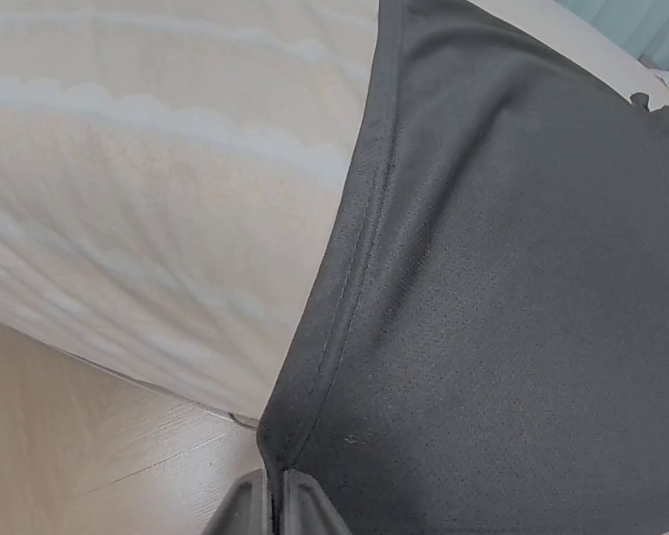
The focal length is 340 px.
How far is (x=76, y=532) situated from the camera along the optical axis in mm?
295

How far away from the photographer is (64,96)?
0.12m

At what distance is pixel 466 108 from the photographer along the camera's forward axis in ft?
0.56

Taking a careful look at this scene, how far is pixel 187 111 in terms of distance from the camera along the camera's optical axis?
12.6 cm

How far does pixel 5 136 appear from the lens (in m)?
0.11

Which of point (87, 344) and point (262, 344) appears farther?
point (87, 344)

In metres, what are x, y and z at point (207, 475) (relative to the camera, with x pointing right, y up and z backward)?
(-0.172, -0.294, -0.401)

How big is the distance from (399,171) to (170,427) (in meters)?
0.46

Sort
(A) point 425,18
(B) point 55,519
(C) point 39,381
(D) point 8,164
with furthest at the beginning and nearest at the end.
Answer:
(C) point 39,381
(B) point 55,519
(A) point 425,18
(D) point 8,164

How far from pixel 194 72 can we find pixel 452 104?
128 millimetres

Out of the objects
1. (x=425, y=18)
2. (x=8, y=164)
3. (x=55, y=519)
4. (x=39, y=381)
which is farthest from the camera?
(x=39, y=381)

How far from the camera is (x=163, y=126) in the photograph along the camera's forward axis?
121mm

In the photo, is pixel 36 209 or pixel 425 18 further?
pixel 425 18

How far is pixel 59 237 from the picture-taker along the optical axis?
0.449ft

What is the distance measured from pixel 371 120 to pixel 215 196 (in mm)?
79

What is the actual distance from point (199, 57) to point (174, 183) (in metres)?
0.07

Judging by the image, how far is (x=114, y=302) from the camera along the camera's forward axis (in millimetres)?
173

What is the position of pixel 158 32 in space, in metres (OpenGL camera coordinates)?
(-0.089, 0.131, -0.149)

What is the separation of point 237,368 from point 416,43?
9.64 inches

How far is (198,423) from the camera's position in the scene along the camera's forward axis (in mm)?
430

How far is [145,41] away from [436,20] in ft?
0.70

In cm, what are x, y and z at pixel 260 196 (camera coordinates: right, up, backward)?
(-2.7, 2.7, -12.5)

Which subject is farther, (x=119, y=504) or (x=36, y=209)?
(x=119, y=504)
